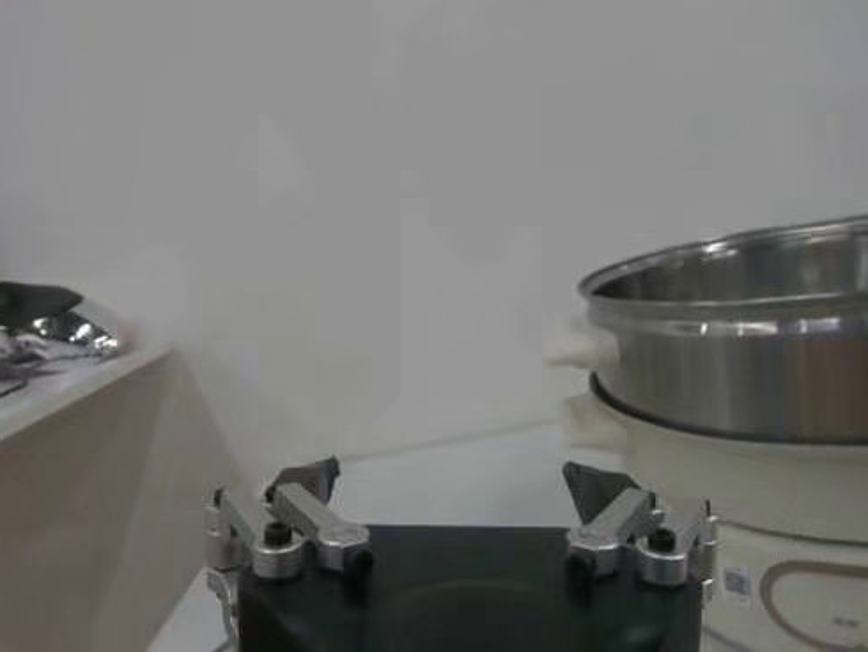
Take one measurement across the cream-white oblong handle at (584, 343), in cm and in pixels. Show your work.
True size ≈ 4.9 cm
Edge pixels: (544, 343), (617, 343)
Size in the image = 617 − 544 = 73 px
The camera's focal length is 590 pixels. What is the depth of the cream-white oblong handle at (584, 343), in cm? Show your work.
Depth = focal length × true size / size in the image = 590 × 4.9 / 73 = 39.6 cm
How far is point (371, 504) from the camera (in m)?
0.642
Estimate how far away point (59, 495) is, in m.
0.813
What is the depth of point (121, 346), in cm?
69.9
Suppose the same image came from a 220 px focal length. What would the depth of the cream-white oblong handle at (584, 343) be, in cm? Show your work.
Depth = focal length × true size / size in the image = 220 × 4.9 / 73 = 14.8 cm
